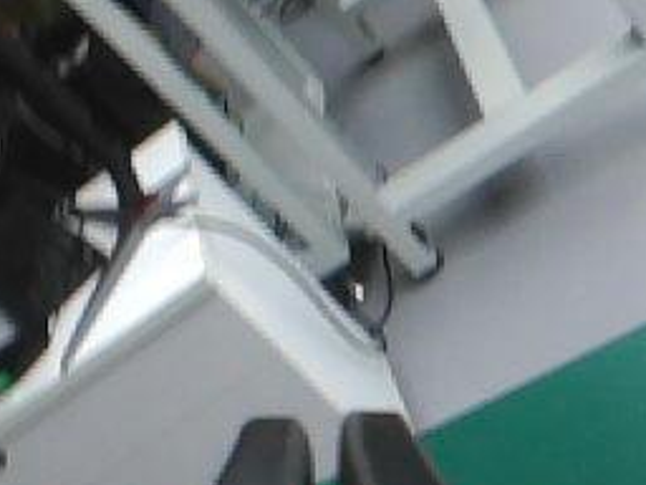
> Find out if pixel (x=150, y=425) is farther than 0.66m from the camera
Yep.
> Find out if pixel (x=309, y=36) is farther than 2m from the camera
Yep.
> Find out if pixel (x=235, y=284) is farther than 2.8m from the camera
Nope.
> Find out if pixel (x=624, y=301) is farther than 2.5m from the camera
Nope.
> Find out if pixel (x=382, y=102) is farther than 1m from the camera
Yep.
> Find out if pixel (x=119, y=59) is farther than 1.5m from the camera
Yep.
